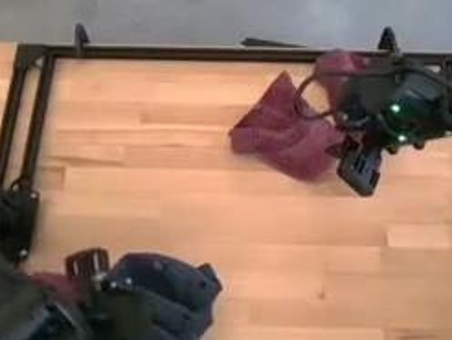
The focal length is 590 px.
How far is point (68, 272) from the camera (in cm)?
72.7
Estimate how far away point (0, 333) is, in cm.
53.4
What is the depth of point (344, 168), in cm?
70.4
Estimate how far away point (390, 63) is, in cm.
63.2
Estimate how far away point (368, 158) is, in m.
0.72
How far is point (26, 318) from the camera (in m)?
0.54
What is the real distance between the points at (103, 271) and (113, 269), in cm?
1.6
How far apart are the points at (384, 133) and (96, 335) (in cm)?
41.4
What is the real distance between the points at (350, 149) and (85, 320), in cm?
36.7
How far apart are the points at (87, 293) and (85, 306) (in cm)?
6.1
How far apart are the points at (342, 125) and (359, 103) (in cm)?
14.4
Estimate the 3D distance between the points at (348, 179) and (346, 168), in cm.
1.5
